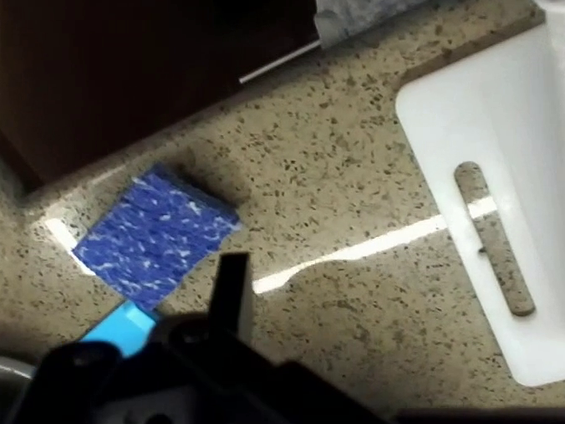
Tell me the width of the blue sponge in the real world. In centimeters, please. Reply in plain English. Around 6.8 centimeters across.
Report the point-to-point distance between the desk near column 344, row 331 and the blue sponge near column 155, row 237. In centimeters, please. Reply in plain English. Close to 15.3 centimeters.
